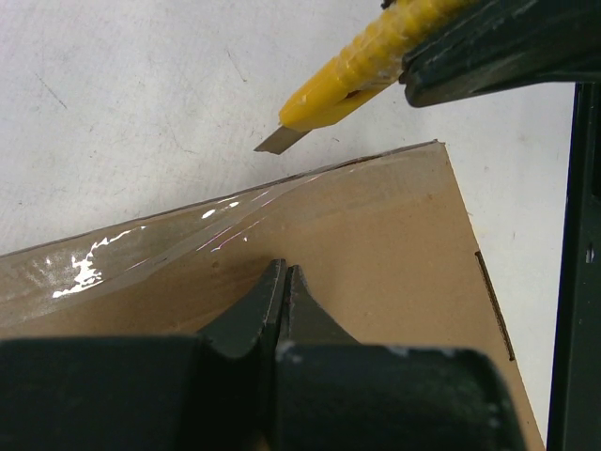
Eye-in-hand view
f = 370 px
Input: From the camera's point of view, which is nearer: pixel (264, 302) or pixel (506, 277)?
Output: pixel (264, 302)
Input: From the camera's point of view, which is nearer: pixel (414, 37) or pixel (356, 175)?
Output: pixel (414, 37)
Input: From the camera's point of view, which is nearer: pixel (101, 241) or pixel (445, 35)?
Output: pixel (445, 35)
